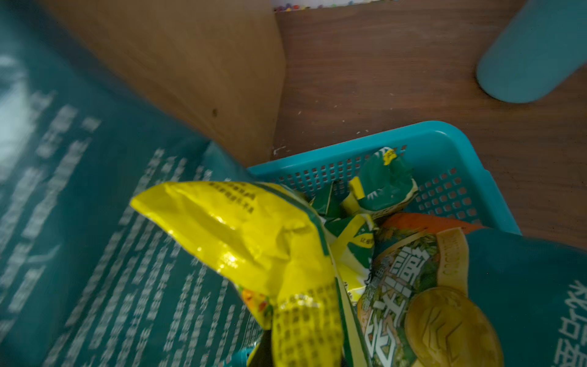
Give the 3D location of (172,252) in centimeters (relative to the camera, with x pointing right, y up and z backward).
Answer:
(-8.1, -4.5, -13.6)

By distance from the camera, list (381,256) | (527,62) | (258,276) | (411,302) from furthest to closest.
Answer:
1. (527,62)
2. (381,256)
3. (411,302)
4. (258,276)

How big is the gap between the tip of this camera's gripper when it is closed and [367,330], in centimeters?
11.6

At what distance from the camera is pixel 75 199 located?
0.094m

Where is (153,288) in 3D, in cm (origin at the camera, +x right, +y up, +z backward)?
(-8.9, -6.5, -13.0)

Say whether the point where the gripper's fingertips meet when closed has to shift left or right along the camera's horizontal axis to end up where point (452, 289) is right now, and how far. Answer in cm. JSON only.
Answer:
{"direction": "right", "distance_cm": 10.0}

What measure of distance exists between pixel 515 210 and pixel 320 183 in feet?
0.883

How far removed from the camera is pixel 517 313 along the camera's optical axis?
0.343 feet

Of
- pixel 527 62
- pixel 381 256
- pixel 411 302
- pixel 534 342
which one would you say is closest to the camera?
pixel 534 342

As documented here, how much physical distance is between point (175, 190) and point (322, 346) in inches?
2.51

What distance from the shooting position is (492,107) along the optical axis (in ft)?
1.075

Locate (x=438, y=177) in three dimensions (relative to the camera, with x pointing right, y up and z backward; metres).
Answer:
(0.169, 0.002, -0.241)

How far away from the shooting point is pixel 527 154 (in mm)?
299

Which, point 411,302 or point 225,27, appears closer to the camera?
point 411,302

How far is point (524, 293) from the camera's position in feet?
0.350

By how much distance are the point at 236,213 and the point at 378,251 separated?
178 millimetres

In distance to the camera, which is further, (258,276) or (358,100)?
(358,100)

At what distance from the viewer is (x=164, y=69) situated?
0.143 metres

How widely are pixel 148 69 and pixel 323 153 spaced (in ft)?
0.560

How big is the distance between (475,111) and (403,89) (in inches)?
4.48

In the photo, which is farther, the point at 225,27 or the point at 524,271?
the point at 225,27

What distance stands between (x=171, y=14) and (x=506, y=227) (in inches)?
12.44

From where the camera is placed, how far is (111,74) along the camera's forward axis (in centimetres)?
9.9

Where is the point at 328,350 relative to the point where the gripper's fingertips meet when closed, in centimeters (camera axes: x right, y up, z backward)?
(0.9, 0.8, 4.0)

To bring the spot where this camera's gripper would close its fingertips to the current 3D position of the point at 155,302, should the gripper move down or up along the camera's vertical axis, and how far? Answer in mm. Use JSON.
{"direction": "down", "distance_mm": 22}

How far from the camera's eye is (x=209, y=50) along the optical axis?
18.7 cm

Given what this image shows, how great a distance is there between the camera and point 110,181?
102 mm
